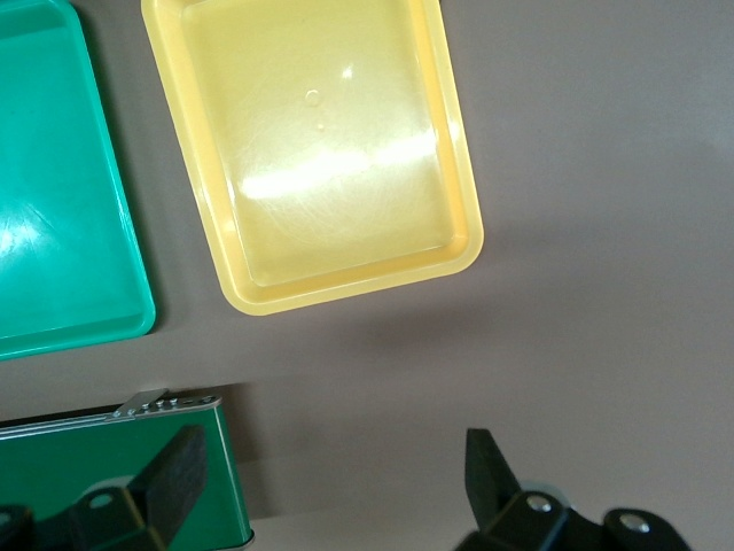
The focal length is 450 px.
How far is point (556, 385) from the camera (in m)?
0.480
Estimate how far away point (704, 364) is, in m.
0.470
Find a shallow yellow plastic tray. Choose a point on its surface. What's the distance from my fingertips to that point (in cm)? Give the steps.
Where the fingertips would meet: at (340, 439), depth ≈ 16.4 cm
Shallow yellow plastic tray: at (321, 161), depth ≈ 44.6 cm
Ahead = object depth - fingertip depth = 44.6 - 16.4 = 28.2 cm
Right of the fingertips ≈ -3.8 cm
Down from the fingertips ≈ -17.7 cm
Distance = sqrt(ahead^2 + right^2 + down^2) = sqrt(28.2^2 + (-3.8)^2 + (-17.7)^2) = 33.5 cm
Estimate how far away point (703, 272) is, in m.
0.454
